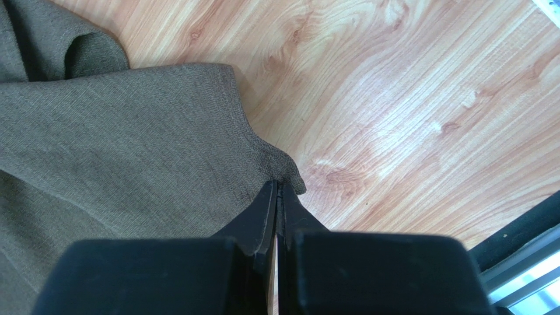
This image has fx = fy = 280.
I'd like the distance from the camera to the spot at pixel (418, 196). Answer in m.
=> It's about 0.206 m away.
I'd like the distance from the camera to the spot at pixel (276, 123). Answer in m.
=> It's about 0.206 m away.
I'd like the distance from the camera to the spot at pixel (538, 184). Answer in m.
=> It's about 0.191 m away.
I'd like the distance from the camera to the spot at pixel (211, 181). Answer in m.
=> It's about 0.219 m away.
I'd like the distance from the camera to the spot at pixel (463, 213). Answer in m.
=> It's about 0.205 m away.
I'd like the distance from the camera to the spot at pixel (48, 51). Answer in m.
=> It's about 0.204 m away.
